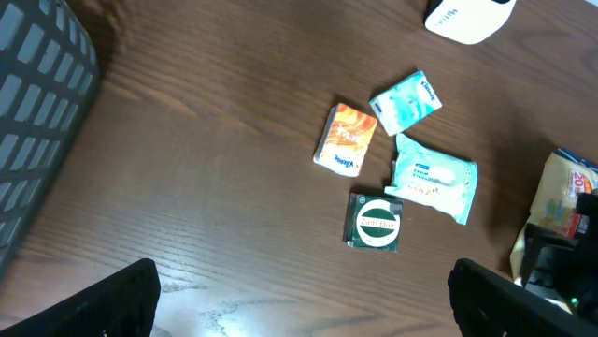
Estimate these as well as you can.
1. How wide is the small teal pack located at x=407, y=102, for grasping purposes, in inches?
2.1 in
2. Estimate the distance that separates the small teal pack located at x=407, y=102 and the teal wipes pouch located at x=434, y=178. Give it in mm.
98 mm
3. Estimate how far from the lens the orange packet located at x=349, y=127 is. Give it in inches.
13.8 in
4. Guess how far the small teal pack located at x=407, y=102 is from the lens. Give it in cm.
36.8 cm
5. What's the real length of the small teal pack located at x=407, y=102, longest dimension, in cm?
7.6 cm
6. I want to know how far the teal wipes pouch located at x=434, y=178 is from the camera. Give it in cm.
36.9 cm
